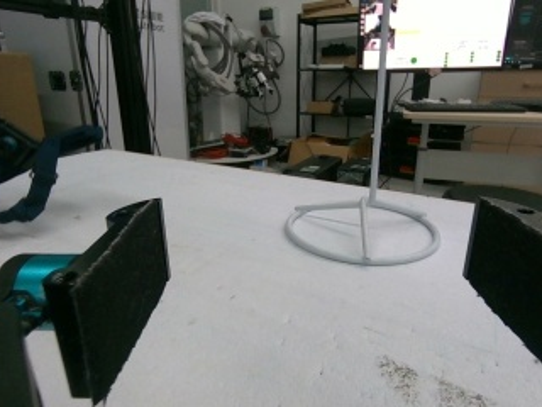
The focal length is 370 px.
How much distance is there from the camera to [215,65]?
2916mm

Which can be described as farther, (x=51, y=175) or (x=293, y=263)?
(x=51, y=175)

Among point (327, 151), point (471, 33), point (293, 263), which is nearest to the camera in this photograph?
point (293, 263)

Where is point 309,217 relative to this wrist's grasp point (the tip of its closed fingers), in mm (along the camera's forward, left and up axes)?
(254, -27, -6)

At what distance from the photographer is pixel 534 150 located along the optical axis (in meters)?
2.112

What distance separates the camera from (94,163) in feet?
1.967

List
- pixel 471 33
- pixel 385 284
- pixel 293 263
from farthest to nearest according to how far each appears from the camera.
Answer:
pixel 471 33 > pixel 293 263 > pixel 385 284

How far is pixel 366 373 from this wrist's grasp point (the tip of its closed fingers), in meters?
0.102

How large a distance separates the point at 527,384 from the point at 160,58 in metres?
2.320

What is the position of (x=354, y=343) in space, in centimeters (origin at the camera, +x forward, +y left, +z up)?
(19.4, -4.5, -7.4)

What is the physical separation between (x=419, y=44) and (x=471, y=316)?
5.348ft

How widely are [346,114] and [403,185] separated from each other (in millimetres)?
758

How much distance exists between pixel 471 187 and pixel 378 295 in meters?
1.141

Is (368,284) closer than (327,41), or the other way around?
(368,284)

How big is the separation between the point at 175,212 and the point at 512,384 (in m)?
0.313

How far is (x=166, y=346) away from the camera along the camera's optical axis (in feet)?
0.636

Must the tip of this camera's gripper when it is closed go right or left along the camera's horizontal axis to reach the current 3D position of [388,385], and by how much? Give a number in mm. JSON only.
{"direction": "right", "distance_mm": 43}

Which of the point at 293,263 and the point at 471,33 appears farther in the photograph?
the point at 471,33

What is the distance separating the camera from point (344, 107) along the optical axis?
289.4cm

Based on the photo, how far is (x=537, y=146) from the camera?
6.883ft

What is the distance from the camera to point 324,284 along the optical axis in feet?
0.821

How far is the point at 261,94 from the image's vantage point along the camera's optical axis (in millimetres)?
3168

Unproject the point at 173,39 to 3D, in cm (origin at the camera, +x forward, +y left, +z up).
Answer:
(221.8, 58.6, 98.5)

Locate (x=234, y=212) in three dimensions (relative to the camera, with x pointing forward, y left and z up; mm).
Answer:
(384, 38, -10)

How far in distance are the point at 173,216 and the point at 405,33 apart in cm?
156.4

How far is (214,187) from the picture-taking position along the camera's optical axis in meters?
0.474

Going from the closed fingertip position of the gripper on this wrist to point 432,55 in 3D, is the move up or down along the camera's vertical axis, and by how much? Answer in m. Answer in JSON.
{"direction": "up", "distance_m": 0.645}
